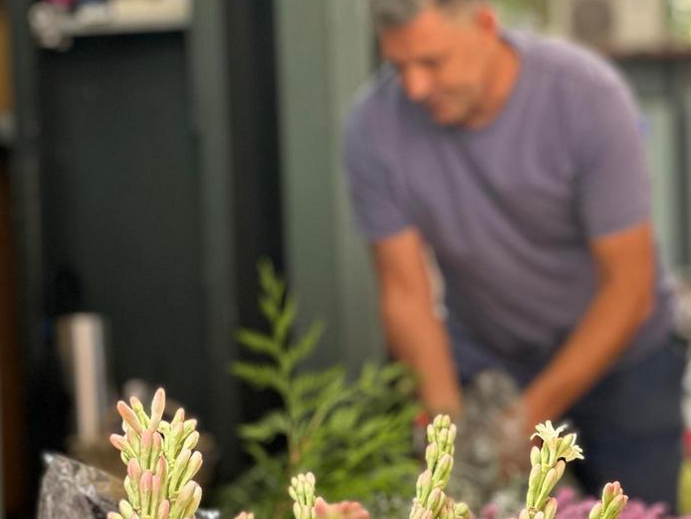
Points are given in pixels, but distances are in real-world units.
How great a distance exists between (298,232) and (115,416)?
2.70 ft

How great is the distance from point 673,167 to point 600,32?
147 cm

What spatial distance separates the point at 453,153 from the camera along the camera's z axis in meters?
3.05

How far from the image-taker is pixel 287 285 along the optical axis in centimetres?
434

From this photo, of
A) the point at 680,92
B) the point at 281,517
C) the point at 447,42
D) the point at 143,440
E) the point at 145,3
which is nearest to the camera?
the point at 143,440

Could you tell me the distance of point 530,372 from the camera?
10.5 ft

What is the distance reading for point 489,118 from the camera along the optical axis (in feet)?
9.87

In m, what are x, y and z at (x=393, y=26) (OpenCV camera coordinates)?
(0.09, -0.42, 2.78)

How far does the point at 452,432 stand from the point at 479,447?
4.84 feet

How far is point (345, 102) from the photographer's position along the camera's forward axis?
4493 millimetres

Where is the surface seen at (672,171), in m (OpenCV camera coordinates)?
(3.11, -0.83, 14.36)

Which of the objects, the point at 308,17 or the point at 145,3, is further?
the point at 145,3

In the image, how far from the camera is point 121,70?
5.14 m

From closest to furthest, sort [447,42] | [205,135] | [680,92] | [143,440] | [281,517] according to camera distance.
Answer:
1. [143,440]
2. [281,517]
3. [447,42]
4. [205,135]
5. [680,92]

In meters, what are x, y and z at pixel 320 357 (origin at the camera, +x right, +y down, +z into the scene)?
(-0.07, 0.26, 4.10)

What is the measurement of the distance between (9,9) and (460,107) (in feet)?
7.67

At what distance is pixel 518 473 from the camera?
2132 mm

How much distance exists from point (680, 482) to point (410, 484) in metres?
1.50

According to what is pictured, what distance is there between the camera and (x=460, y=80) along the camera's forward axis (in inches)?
113

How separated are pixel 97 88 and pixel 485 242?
2417 mm

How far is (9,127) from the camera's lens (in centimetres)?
489

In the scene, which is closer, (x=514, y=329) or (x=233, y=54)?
(x=514, y=329)

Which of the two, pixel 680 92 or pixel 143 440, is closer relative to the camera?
pixel 143 440
